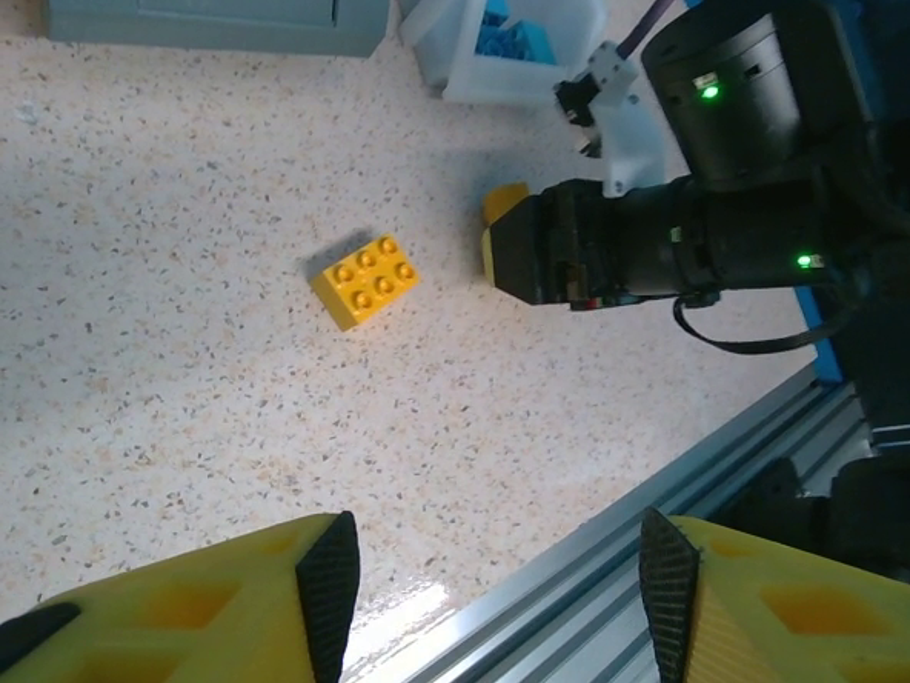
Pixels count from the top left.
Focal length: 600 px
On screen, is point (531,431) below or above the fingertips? above
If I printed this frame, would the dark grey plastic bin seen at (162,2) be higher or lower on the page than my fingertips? higher
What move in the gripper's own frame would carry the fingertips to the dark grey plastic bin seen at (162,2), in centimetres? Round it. 14 left, 8 up, 21 forward
